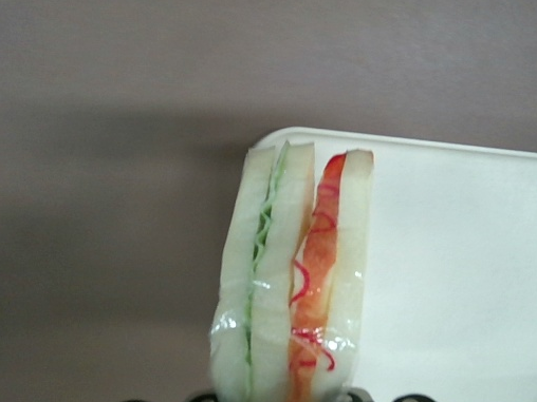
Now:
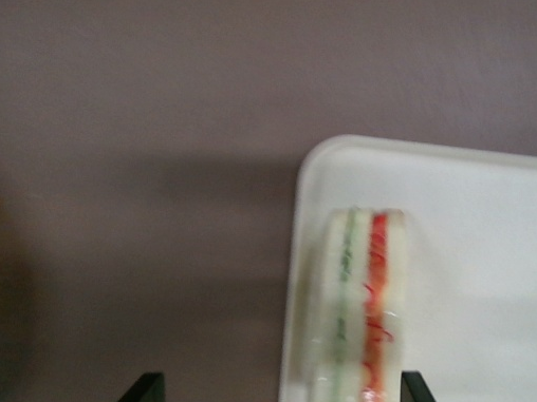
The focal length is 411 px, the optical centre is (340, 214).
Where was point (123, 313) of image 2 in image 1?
[64, 312]
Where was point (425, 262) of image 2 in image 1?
[375, 246]
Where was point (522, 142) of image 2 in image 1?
[467, 128]
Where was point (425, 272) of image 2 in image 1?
[375, 256]
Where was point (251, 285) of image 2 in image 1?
[201, 276]
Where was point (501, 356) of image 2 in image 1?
[448, 330]
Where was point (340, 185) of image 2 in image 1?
hidden
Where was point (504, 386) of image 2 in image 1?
[451, 357]
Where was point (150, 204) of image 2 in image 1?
[85, 197]
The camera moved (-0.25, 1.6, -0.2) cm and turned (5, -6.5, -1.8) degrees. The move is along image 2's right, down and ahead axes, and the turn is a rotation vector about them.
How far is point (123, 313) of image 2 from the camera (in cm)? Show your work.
Same point in image 1: (64, 312)
Lens distortion: small
Without the rotation = (64, 312) rotated by (-5, 6.5, 1.8) degrees = (119, 335)
Parallax in y = 335 - 313 = 22 px
Pixels from centre = 335 - 214 = 121 px
Depth = (focal length · move down - pixels from centre · move ahead) / parallax = (411 · 1.6 - 121 · (-0.2)) / 22 = (657.6 - (-24.2)) / 22 = 681.8 / 22 = 31.0 cm
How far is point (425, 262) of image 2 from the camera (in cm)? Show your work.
Same point in image 1: (375, 246)
Lens distortion: small
Without the rotation = (375, 246) rotated by (-5, 6.5, 1.8) degrees = (422, 285)
Parallax in y = 285 - 262 = 23 px
Pixels from centre = 285 - 214 = 71 px
Depth = (focal length · move down - pixels from centre · move ahead) / parallax = (411 · 1.6 - 71 · (-0.2)) / 23 = (657.6 - (-14.2)) / 23 = 671.8 / 23 = 29.2 cm
